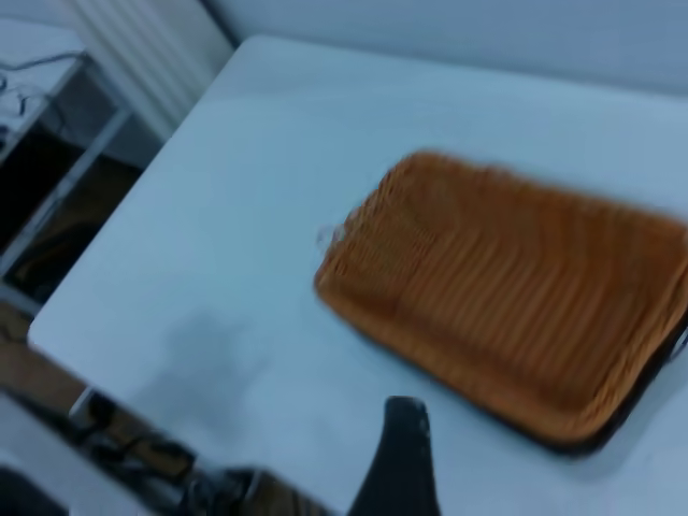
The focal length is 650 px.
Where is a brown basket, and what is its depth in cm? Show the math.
Pixel: (504, 289)
Edge pixels: (373, 191), (660, 360)
Apparent span = √((660 − 373)² + (360 − 191)²) = 333 px
True span ≈ 31.5 cm
Distance = focal length × true span / apparent span = 650 × 31.5 / 333 = 61.5 cm
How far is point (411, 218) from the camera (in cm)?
71.2
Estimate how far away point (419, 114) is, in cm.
86.9
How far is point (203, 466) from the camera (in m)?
0.710
